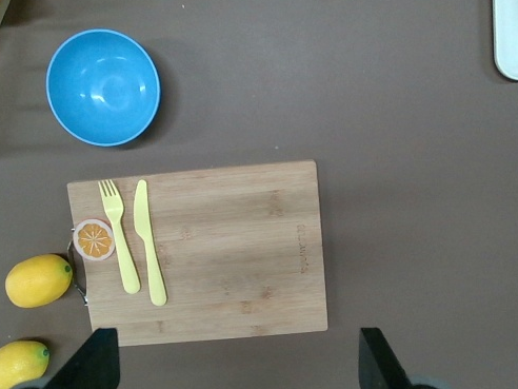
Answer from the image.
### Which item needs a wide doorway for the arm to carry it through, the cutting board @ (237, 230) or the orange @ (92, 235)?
the cutting board

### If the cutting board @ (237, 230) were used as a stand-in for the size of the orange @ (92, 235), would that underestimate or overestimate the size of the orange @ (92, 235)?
overestimate

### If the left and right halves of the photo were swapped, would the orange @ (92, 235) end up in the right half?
yes

